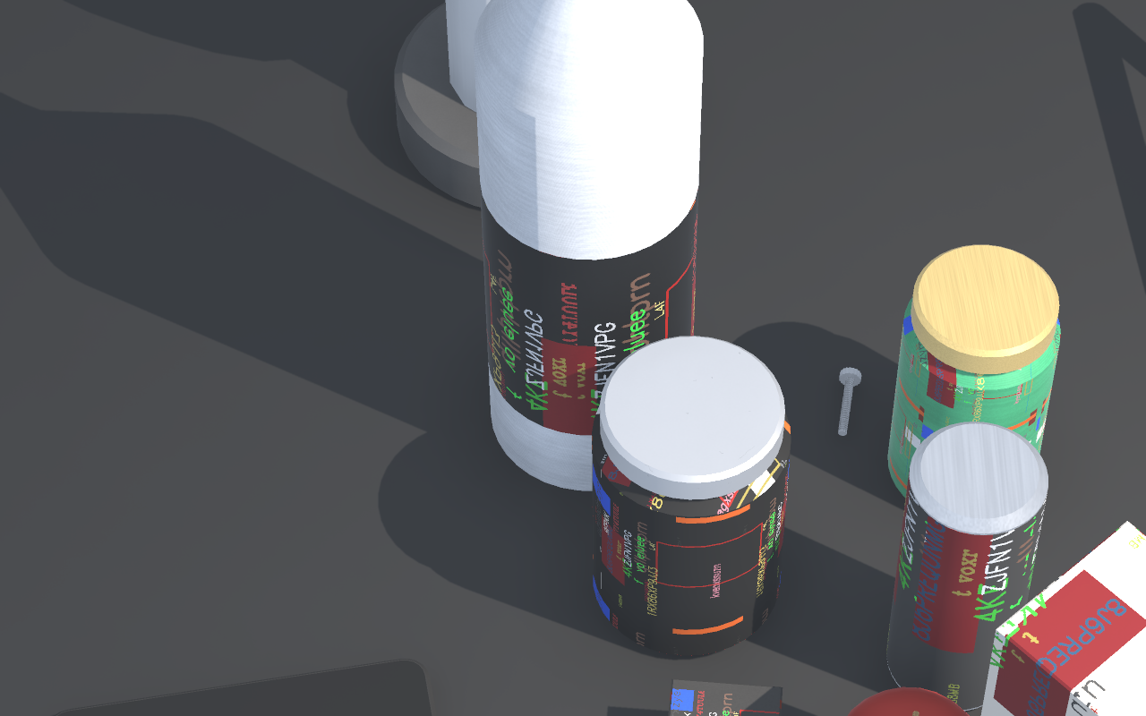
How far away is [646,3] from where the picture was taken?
1.184 metres

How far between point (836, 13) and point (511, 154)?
14.69 inches

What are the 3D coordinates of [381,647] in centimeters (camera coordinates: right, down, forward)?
(-7.9, 12.0, 132.6)

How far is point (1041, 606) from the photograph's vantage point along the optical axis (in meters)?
1.098

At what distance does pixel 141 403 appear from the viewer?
4.615ft

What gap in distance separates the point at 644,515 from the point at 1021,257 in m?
0.194

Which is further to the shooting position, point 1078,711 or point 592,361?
point 592,361

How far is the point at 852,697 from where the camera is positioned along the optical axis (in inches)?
51.55

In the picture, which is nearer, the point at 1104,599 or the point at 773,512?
the point at 1104,599

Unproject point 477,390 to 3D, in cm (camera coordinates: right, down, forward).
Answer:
(-4.2, 1.4, 141.0)

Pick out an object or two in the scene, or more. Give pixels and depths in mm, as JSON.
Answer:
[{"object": "can", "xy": [963, 556], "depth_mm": 1214}, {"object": "jar", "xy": [974, 349], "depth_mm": 1271}]

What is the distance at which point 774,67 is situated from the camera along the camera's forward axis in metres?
1.529

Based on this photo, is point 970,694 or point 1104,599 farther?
point 970,694

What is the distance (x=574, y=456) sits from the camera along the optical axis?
53.40 inches

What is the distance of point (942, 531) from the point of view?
1208 millimetres

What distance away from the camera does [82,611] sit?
52.70 inches

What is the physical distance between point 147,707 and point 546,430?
20.3cm

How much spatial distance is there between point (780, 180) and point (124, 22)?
332 millimetres
